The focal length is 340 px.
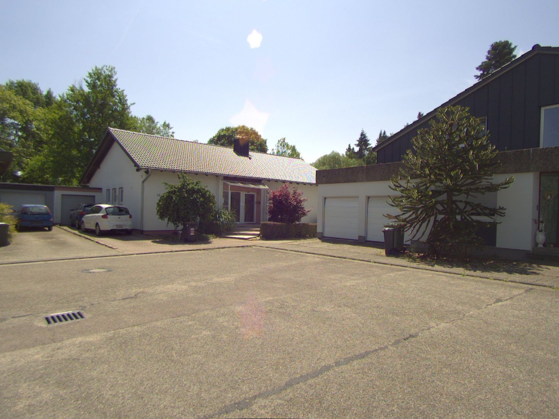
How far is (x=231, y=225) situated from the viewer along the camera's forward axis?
788 inches

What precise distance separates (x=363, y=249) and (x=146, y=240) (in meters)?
9.88

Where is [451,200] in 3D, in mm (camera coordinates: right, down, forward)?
(6169, -294, 12656)

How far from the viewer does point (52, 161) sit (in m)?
38.5

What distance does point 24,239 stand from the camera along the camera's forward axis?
49.4ft

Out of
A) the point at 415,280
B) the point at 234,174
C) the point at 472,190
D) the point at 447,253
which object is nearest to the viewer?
the point at 415,280

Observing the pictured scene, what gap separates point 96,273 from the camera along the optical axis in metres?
8.21

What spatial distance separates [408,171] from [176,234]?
1067 cm

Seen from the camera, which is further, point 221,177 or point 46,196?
point 46,196

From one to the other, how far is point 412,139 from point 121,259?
36.7 feet

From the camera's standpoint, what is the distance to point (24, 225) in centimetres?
1830

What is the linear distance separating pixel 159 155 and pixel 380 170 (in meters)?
12.7

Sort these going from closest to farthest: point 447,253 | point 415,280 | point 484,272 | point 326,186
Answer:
point 415,280 < point 484,272 < point 447,253 < point 326,186

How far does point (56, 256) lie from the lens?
35.0 ft

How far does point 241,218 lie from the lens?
76.0ft

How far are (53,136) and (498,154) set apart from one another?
39897 mm

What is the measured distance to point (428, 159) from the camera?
46.3 feet

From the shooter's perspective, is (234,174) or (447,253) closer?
(447,253)

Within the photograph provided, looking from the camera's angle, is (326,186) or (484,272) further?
(326,186)

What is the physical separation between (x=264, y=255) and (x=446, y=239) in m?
5.99

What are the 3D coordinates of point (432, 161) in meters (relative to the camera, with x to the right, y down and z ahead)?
(5.36, -1.62, 12.41)

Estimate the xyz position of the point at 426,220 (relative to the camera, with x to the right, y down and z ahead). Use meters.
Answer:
(6.01, 0.43, 14.39)

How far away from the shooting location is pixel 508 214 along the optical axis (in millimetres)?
12340
